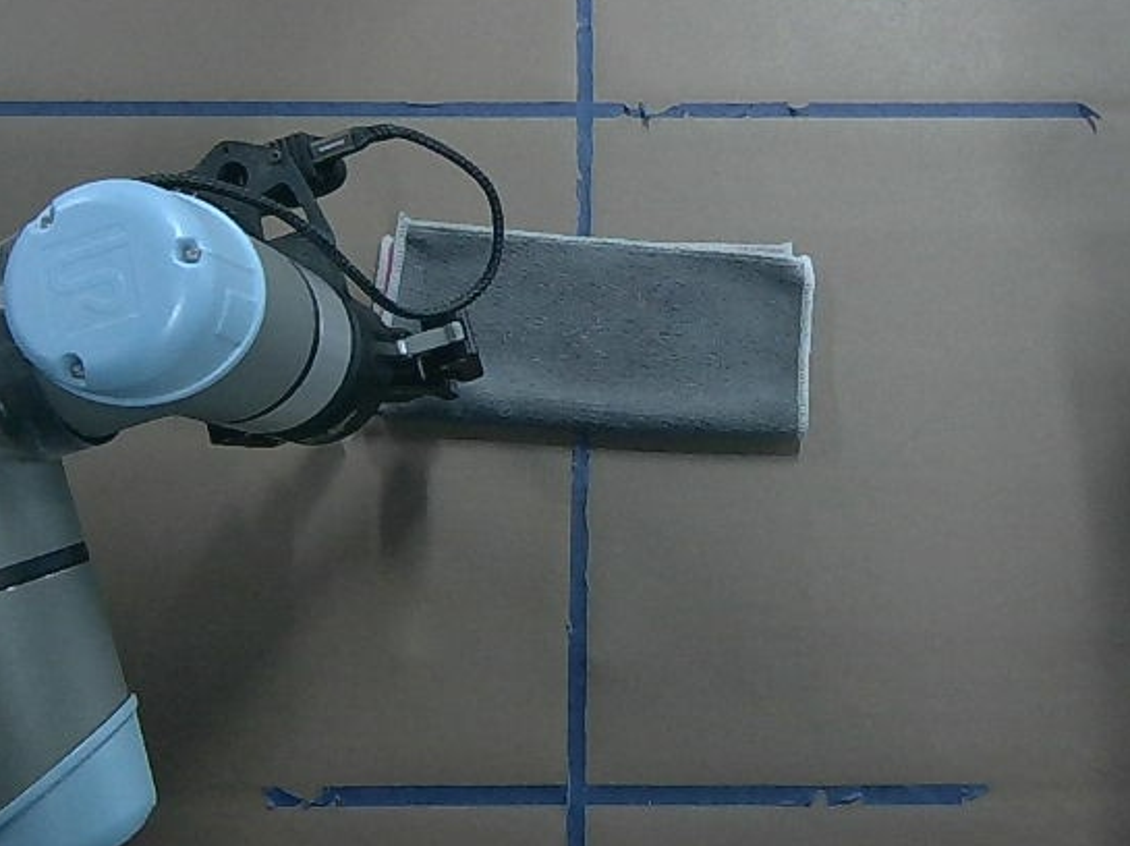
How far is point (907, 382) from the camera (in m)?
0.836
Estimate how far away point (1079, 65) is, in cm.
91.0
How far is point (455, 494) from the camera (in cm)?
81.5
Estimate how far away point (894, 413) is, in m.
0.829
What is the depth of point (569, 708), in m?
0.770
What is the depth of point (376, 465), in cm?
81.9
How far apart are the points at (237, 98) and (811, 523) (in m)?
0.433
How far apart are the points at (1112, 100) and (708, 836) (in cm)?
50.1
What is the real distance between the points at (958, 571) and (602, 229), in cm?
28.2
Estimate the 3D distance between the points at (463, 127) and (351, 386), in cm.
29.4
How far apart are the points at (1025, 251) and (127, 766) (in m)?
0.574
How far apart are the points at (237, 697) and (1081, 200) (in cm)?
56.7
